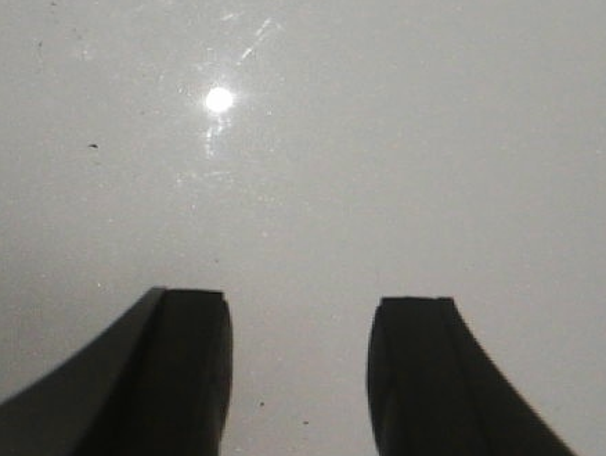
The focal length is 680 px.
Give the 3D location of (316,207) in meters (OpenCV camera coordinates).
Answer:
(0.005, -0.008, 0.260)

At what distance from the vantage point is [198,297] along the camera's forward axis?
0.368ft

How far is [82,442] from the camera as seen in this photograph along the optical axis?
0.240ft

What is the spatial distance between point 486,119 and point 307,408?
136 mm

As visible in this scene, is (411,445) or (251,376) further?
(251,376)

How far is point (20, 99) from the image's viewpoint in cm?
26.9

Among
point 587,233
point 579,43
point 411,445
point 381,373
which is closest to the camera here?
point 411,445

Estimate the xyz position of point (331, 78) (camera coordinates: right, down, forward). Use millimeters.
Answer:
(12, -63, 281)

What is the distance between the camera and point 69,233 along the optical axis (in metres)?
0.251

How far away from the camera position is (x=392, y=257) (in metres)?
0.255

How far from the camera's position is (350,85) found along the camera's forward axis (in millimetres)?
280

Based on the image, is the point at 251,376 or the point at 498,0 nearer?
the point at 251,376

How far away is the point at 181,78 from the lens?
27.7 cm

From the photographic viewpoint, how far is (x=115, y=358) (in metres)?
0.092

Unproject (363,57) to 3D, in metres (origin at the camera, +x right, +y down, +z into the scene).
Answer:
(0.026, -0.073, 0.286)

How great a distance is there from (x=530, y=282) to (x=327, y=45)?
0.127 m

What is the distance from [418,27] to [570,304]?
132 mm

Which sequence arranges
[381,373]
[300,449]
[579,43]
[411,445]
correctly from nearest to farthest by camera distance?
[411,445]
[381,373]
[300,449]
[579,43]

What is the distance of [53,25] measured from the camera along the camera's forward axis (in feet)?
0.926

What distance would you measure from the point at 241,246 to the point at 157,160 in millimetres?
48

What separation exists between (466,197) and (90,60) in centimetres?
16.3

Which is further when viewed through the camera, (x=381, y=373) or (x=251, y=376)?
(x=251, y=376)

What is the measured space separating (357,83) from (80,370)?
214mm
